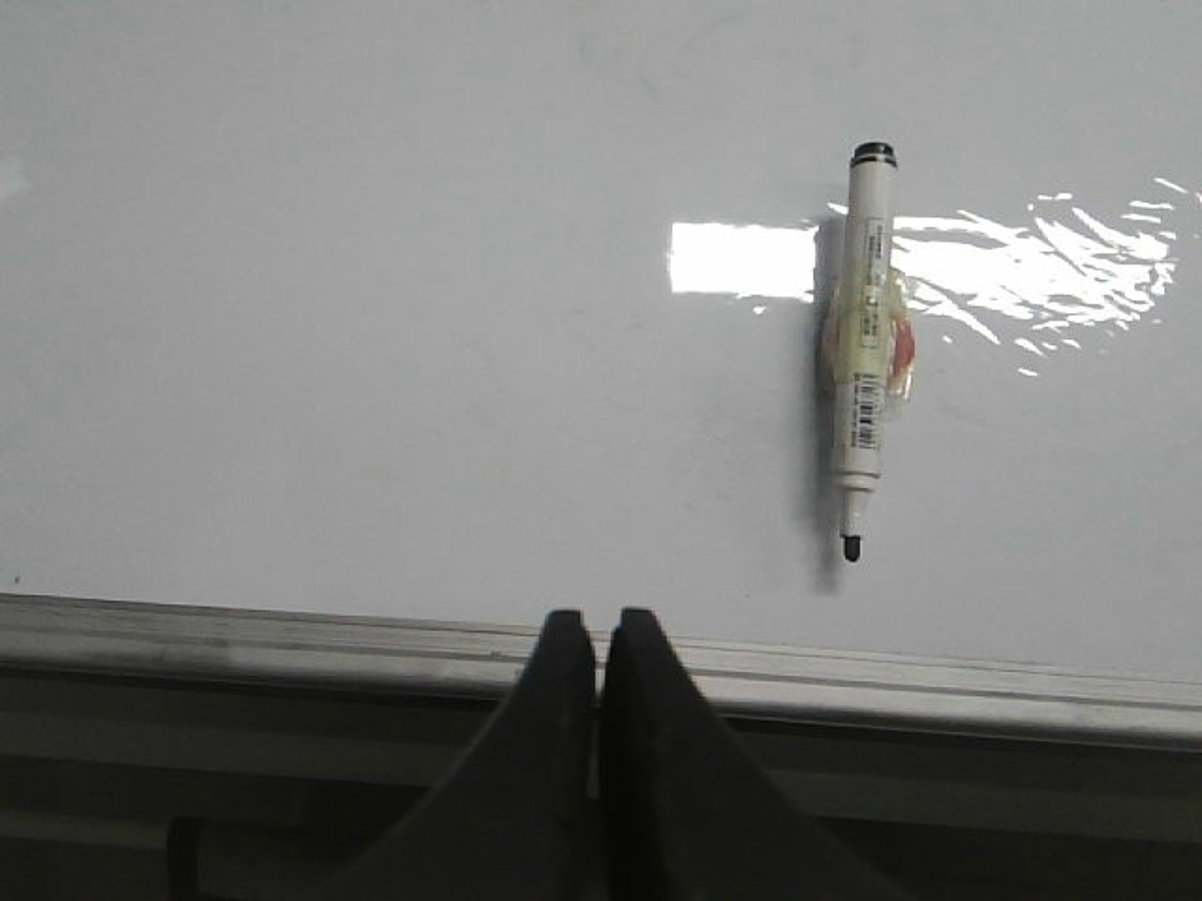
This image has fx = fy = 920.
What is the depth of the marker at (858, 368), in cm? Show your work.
True size: about 12.9 cm
Edges: (839, 534), (886, 143)
Size in pixels = sqrt((886 - 839)^2 + (534 - 143)^2) = 394 px
Distance from the camera = focal length * true size / size in pixels = 920 * 12.9 / 394 = 30.1 cm
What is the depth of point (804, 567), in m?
0.296
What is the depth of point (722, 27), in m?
0.352
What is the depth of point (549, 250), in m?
0.324
